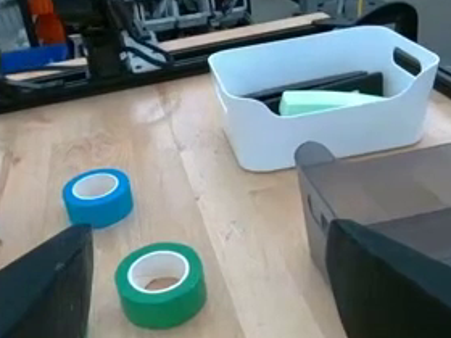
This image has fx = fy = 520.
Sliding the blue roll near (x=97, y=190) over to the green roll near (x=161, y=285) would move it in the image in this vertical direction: down.
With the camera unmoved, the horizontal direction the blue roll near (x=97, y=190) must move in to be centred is right.
